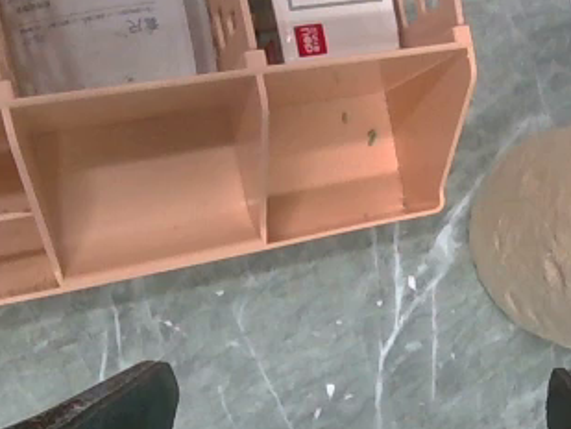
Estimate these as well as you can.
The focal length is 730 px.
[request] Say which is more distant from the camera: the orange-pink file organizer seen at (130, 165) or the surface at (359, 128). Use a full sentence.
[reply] Given the orange-pink file organizer seen at (130, 165) and the surface at (359, 128), the farther one from the lens is the surface at (359, 128).
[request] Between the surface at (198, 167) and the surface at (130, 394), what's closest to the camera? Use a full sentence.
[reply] Between the surface at (130, 394) and the surface at (198, 167), the nearer to the camera turns out to be the surface at (130, 394).
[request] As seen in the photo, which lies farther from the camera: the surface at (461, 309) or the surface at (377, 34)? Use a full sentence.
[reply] As for the surface at (461, 309) and the surface at (377, 34), the farther away is the surface at (461, 309).
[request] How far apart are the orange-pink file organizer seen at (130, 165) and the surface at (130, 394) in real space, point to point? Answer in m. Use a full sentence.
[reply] Taking depth into account, the orange-pink file organizer seen at (130, 165) and the surface at (130, 394) are 0.186 m apart.
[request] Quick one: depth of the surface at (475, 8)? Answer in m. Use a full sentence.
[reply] Seen from the camera, the surface at (475, 8) lies at a depth of 0.374 m.
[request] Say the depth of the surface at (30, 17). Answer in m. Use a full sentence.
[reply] The z-distance from the camera to the surface at (30, 17) is 0.310 m.
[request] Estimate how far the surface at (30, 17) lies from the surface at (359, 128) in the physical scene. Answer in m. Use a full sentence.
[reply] From the surface at (359, 128) to the surface at (30, 17) it is 0.147 m.
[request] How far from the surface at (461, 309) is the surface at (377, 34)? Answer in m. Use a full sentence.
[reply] The straight-line distance between the surface at (377, 34) and the surface at (461, 309) is 0.144 m.
